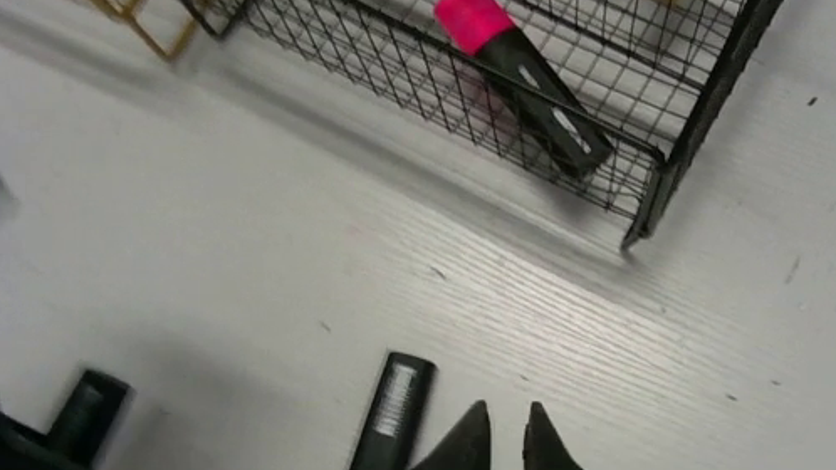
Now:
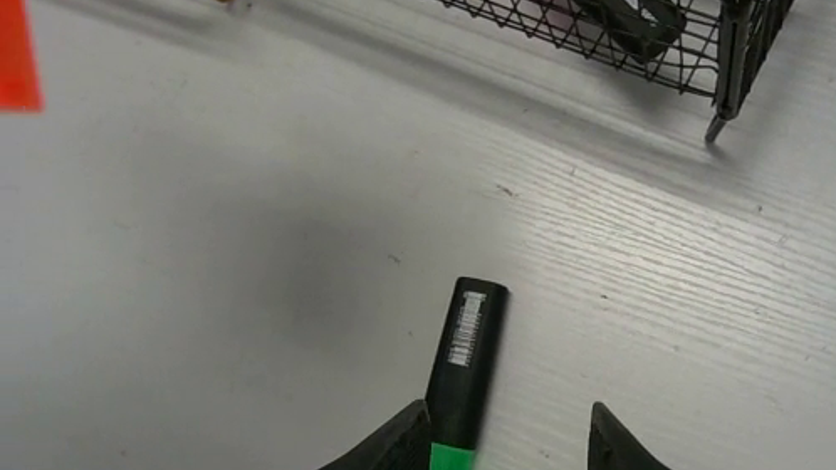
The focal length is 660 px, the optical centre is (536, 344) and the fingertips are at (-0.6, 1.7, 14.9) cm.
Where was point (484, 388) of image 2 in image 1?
[407, 458]
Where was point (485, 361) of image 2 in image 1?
[411, 432]
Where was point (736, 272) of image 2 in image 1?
[641, 364]
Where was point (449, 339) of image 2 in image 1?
[378, 410]
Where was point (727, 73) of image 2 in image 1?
[649, 206]
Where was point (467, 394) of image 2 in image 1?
[392, 463]
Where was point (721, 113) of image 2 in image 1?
[639, 232]
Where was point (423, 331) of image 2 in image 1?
[351, 399]
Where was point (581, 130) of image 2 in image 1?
[512, 224]
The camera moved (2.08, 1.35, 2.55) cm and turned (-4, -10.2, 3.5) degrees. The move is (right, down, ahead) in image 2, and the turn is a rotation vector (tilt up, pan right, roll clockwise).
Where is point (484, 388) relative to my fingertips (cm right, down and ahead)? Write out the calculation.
Same point in image 1: (407, 458)
Lens distortion: small
With the camera's turn undone = (407, 458) rotated by (4, 10.2, -3.5) degrees = (532, 413)
Disparity in x = 532 - 484 = 48 px
Pixels from centre = 532 - 536 = -4 px
Depth = (focal length · move right - pixels from centre · move ahead) / disparity = (660 · 2.08 - (-4) · 2.55) / 48 = (1372.8 - (-10.2)) / 48 = 1383 / 48 = 28.8 cm
Right of the camera = (x - centre x) · depth / focal length = (484 - 536) · 28.8 / 660 = -2.3 cm
Down from the camera = (y - centre y) · depth / focal length = (388 - 344) · 28.8 / 660 = 1.9 cm
Offset = (right, down, depth) - fingertips = (-2.3, 1.9, 28.8) - (-0.6, 1.7, 14.9) = (-1.7, 0.2, 13.9) cm
Between the fingers? no
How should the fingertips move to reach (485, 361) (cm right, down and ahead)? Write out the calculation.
Same point in image 1: (411, 432)
Lens distortion: small
With the camera's turn undone = (411, 432) rotated by (4, 10.2, -3.5) degrees = (534, 388)
Disparity in x = 534 - 485 = 49 px
Pixels from centre = 534 - 536 = -2 px
Depth = (focal length · move right - pixels from centre · move ahead) / disparity = (660 · 2.08 - (-2) · 2.55) / 49 = (1372.8 - (-5.1)) / 49 = 1377.9 / 49 = 28.1 cm
Right of the camera = (x - centre x) · depth / focal length = (485 - 536) · 28.1 / 660 = -2.2 cm
Down from the camera = (y - centre y) · depth / focal length = (361 - 344) · 28.1 / 660 = 0.7 cm
Offset = (right, down, depth) - fingertips = (-2.2, 0.7, 28.1) - (-0.6, 1.7, 14.9) = (-1.6, -1.0, 13.2) cm
Between the fingers? no
